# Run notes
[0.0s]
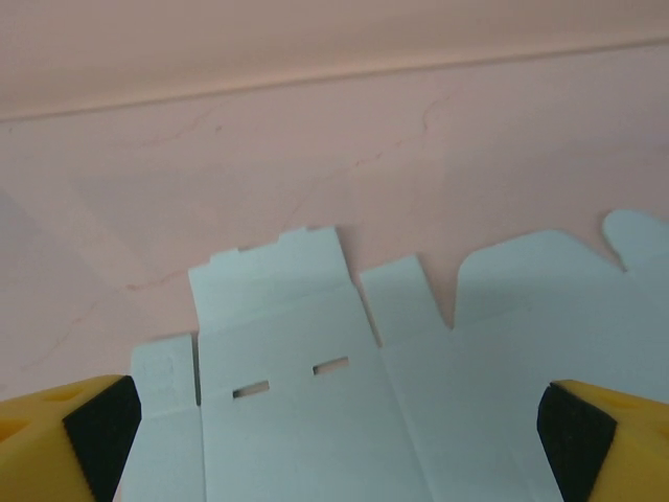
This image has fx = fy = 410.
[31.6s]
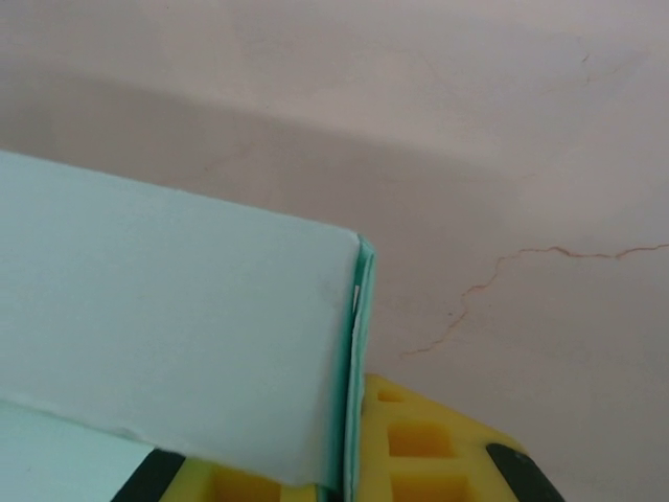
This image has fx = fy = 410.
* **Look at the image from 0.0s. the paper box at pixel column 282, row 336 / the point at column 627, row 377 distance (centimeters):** 18
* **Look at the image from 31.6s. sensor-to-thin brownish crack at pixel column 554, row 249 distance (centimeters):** 17
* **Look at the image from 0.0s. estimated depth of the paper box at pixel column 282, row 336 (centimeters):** 24
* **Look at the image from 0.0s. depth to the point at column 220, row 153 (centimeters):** 36
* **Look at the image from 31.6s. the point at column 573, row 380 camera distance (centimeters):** 15
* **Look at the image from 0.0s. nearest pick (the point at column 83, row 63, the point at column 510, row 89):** point at column 510, row 89
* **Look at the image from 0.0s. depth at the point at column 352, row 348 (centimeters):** 23
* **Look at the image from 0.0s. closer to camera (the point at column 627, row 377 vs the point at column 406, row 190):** point at column 627, row 377
